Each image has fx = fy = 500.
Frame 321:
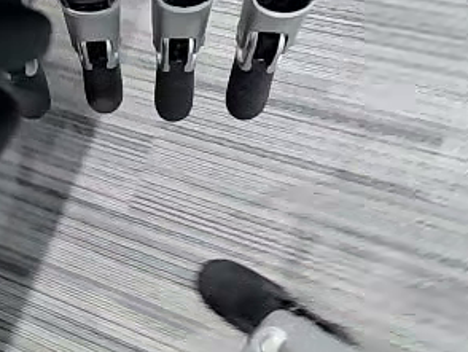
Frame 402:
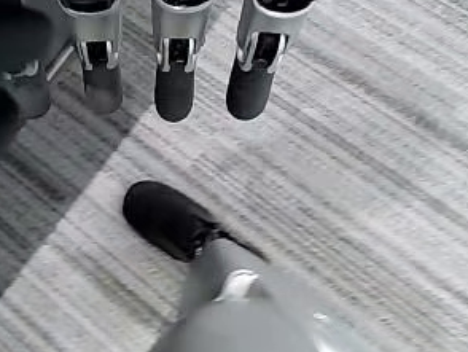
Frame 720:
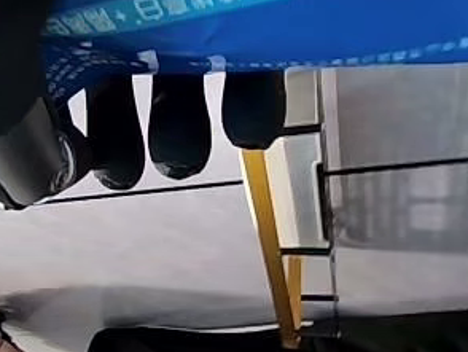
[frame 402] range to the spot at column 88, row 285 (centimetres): 53.5
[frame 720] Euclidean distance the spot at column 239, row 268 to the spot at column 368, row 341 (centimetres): 13.5
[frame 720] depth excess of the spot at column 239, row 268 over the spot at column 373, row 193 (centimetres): 8.0
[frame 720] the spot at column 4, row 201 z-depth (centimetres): 9.5
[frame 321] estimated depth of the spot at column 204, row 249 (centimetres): 59.4
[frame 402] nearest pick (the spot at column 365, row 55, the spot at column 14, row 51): spot at column 14, row 51
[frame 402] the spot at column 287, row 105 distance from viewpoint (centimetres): 58.3
